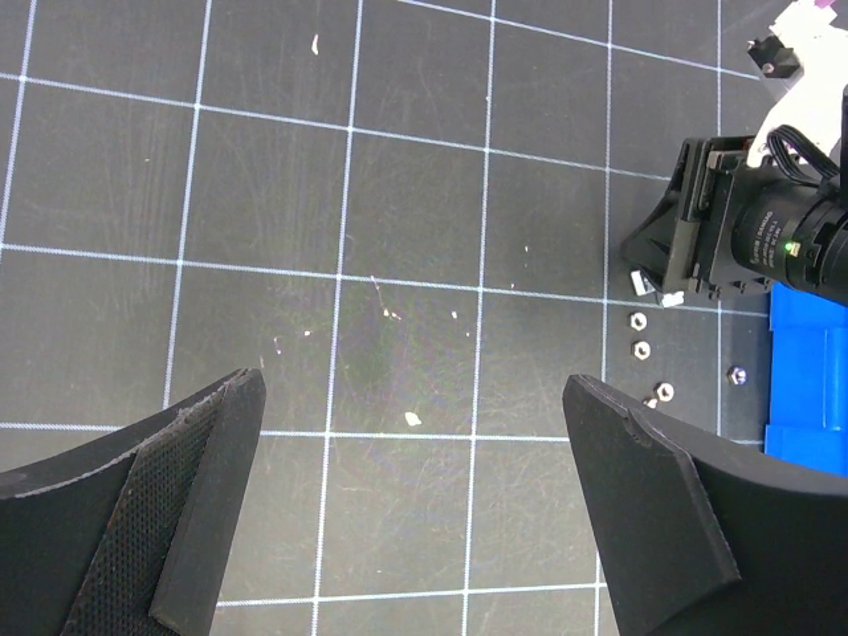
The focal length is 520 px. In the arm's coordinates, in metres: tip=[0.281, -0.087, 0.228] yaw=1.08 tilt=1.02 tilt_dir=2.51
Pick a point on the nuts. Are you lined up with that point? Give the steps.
Nuts: pixel (640, 349)
Where the gripper would land if lowered vertically: (345, 385)
Gap right in the picture ≈ 0.231 m
Gap up in the picture ≈ 0.029 m
Picture right, in the arm's axes = (cos(yaw), sin(yaw)) = (cos(1.08), sin(1.08)) = (0.471, 0.882)
Picture up, in the arm's axes = (-sin(yaw), cos(yaw)) = (-0.882, 0.471)
Move = gap right × picture right + gap up × picture up = 0.231 × (0.471, 0.882) + 0.029 × (-0.882, 0.471) = (0.083, 0.217) m
New position = tip + move = (0.281, -0.087) + (0.083, 0.217) = (0.364, 0.130) m
Length of the move = √(0.083² + 0.217²) = 0.232 m
Lined up (within 0.02 m)? 0.232 ≥ 0.02, so no
